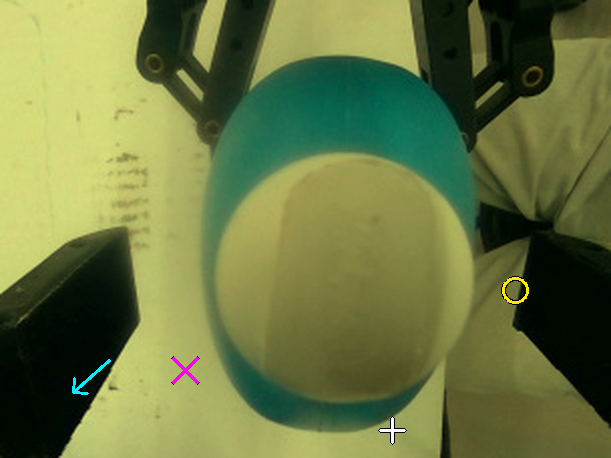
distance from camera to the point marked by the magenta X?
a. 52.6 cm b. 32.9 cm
b.
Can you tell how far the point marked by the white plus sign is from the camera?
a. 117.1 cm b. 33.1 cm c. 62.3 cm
b.
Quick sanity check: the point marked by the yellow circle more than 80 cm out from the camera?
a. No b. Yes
a.
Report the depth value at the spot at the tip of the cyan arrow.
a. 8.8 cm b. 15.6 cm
a.
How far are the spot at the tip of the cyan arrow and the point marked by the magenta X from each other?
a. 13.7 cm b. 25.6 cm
b.
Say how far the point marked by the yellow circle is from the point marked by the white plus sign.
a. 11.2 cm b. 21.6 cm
b.
